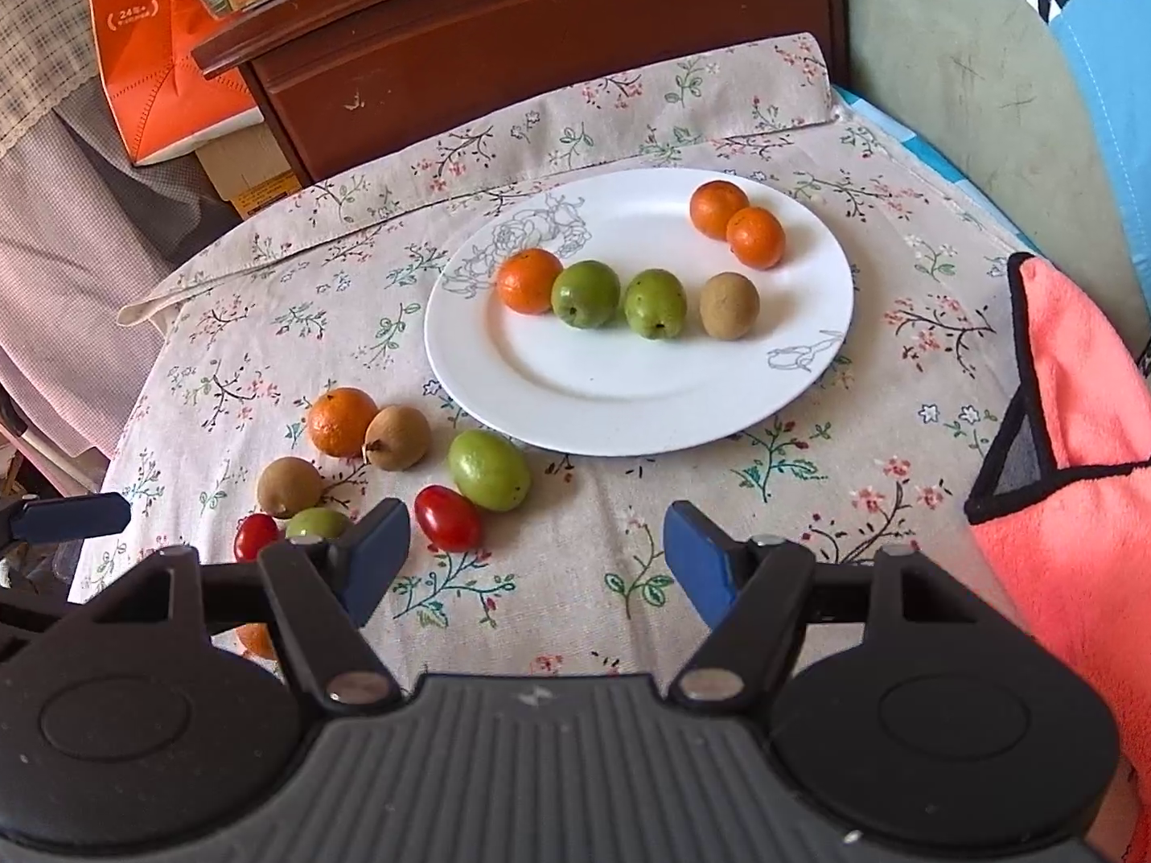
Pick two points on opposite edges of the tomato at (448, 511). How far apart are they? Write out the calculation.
Physical size: about 2.4 cm
Edge pixels: (448, 488), (448, 552)
Size in the image = 552 - 488 = 64 px
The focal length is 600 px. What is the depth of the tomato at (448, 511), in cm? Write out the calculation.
Depth = focal length * physical size / size in the image = 600 * 2.4 / 64 = 22.5 cm
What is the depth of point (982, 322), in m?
0.218
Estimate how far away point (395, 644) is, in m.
0.199
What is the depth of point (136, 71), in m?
0.427
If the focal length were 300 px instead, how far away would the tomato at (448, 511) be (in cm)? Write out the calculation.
Depth = focal length * physical size / size in the image = 300 * 2.4 / 64 = 11.2 cm
